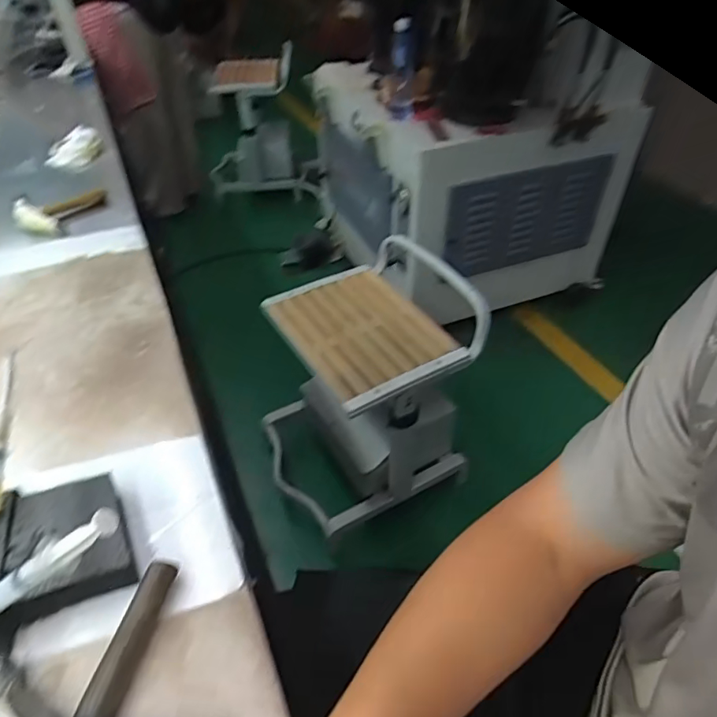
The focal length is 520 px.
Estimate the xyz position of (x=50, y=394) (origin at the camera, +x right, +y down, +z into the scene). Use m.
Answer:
(-0.334, 0.039, 0.565)

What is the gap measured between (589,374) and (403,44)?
110.6cm

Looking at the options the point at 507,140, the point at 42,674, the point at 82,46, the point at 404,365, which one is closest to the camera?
the point at 42,674

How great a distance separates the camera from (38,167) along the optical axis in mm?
1082

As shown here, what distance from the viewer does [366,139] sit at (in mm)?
1386

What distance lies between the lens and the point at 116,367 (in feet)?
1.95

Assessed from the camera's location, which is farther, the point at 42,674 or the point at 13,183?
the point at 13,183

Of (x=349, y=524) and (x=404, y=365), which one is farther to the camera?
(x=349, y=524)

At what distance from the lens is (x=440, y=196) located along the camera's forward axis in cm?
139.2

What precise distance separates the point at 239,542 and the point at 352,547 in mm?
753

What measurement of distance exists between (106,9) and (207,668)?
7.064 ft

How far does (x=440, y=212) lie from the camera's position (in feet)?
4.64

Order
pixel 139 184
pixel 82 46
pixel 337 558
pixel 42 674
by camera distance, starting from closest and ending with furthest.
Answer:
pixel 42 674, pixel 337 558, pixel 82 46, pixel 139 184

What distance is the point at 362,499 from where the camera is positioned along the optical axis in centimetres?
118.0

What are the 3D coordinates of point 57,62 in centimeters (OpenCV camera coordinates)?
(-107.9, -105.9, 186.4)

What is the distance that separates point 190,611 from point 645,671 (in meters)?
0.34

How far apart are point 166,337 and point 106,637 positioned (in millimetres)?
341

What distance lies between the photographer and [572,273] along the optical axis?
180.0 cm

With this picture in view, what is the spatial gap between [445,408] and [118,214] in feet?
2.48

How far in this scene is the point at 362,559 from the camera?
116.0 cm

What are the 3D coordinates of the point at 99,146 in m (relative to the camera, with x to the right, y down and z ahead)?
(-0.541, -0.442, 1.088)

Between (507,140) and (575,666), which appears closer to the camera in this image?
(575,666)

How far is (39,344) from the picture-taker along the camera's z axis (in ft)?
2.01
